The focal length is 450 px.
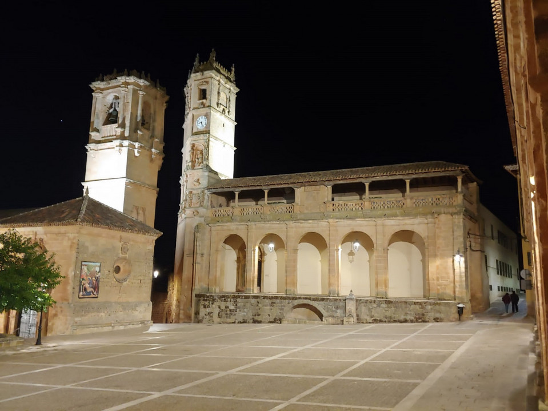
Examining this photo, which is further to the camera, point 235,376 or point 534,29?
point 235,376

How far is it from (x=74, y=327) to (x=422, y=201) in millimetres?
19562

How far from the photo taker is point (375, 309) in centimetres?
2590

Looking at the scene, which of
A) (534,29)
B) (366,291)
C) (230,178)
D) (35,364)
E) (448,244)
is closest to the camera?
(534,29)

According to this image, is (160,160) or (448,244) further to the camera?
(160,160)

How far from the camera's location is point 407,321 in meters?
24.8

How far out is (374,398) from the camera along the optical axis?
302 inches

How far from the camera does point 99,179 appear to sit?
39.6 meters

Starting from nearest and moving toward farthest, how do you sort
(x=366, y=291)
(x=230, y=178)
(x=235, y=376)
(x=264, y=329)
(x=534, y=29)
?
(x=534, y=29), (x=235, y=376), (x=264, y=329), (x=366, y=291), (x=230, y=178)

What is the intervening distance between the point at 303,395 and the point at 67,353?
28.9 ft

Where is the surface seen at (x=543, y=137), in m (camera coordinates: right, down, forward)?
(2.68, -0.68, 4.42)

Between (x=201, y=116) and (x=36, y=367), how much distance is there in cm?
2878

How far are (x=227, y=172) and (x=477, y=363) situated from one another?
2996cm

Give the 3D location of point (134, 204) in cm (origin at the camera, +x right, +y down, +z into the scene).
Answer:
(-1226, -5, 3916)

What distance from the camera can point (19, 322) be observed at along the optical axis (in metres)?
19.7

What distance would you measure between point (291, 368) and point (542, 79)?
819 centimetres

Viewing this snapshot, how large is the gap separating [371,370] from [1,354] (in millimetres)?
10940

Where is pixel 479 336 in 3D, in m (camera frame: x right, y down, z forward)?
(7.39, 4.70, 16.00)

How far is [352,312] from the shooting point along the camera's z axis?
25.2m

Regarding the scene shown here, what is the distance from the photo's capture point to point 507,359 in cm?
1137

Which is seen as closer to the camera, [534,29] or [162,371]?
[534,29]

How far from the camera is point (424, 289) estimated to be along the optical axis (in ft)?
89.7

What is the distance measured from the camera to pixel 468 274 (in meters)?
25.2
